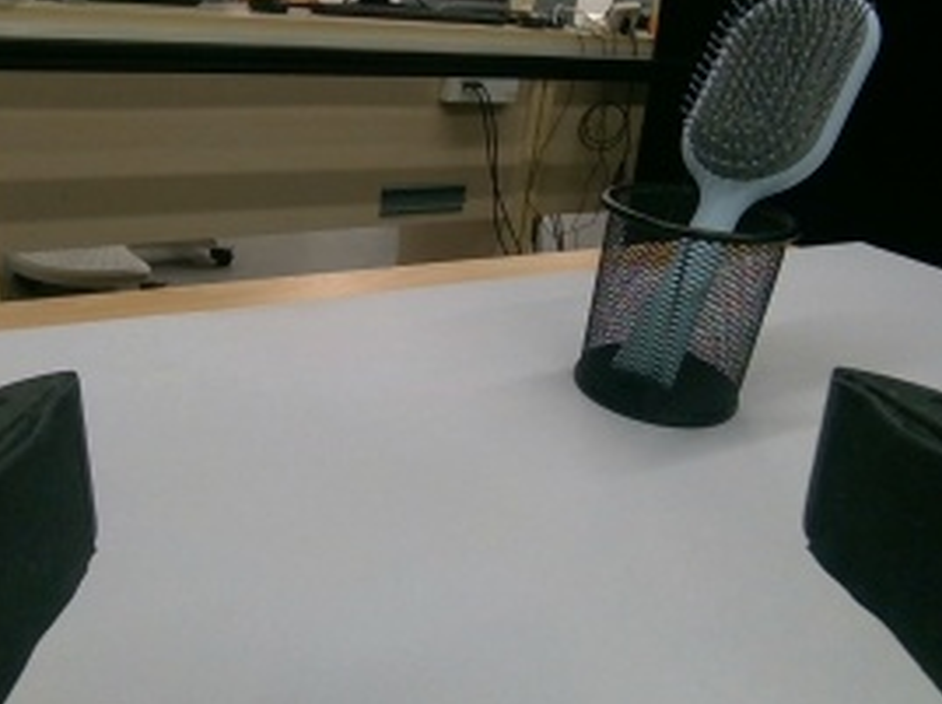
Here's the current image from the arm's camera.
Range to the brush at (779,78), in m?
0.359 metres

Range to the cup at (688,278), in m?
0.335 metres

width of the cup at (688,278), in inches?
3.0 inches

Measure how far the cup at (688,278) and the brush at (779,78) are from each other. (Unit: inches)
4.5 inches

